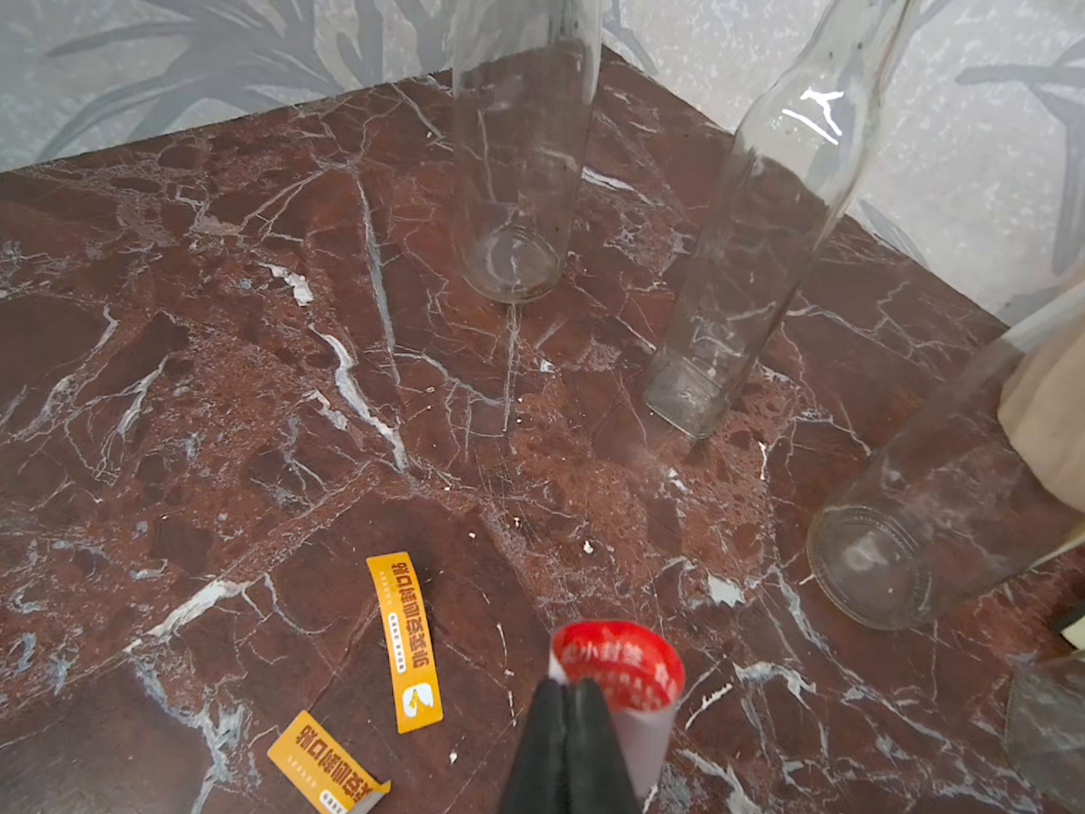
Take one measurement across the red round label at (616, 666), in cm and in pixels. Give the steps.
True size ≈ 2.3 cm
Edge pixels: (561, 666), (683, 666)
Size in pixels = 683 - 561 = 122 px
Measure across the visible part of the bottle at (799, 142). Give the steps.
True size ≈ 5.4 cm
Edge pixels: (745, 115), (862, 175)
Size in pixels = √((862 - 745)² + (175 - 115)²) = 131 px
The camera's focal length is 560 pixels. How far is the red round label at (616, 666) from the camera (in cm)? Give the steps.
Depth = focal length · true size / size in pixels = 560 · 2.3 / 122 = 10.6 cm
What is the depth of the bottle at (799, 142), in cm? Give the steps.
Depth = focal length · true size / size in pixels = 560 · 5.4 / 131 = 23.1 cm
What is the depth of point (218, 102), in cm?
55.3
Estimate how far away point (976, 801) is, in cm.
26.7
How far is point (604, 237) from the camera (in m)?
0.48
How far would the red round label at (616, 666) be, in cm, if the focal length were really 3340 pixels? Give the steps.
Depth = focal length · true size / size in pixels = 3340 · 2.3 / 122 = 63.0 cm
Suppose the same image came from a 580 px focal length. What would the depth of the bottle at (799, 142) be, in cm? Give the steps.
Depth = focal length · true size / size in pixels = 580 · 5.4 / 131 = 23.9 cm
